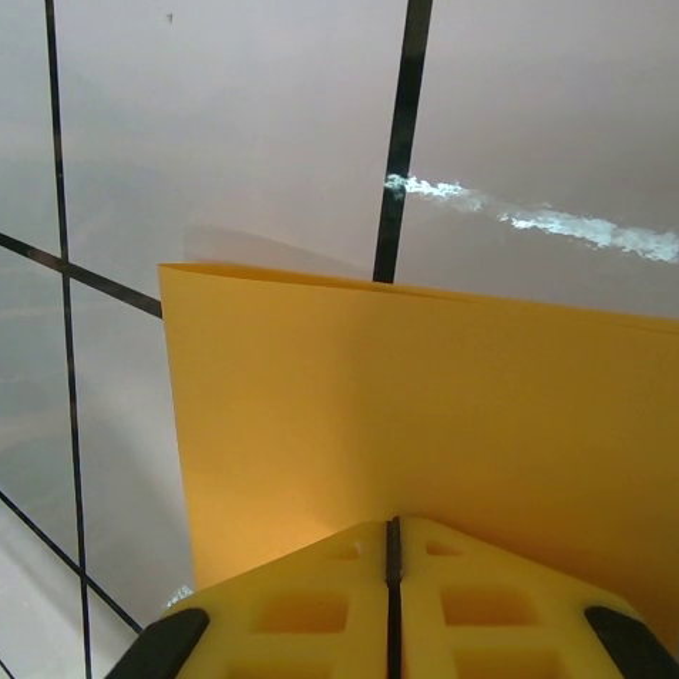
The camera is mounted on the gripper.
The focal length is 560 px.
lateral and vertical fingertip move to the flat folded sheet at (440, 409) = 0.3 in to the right and 1.0 in up
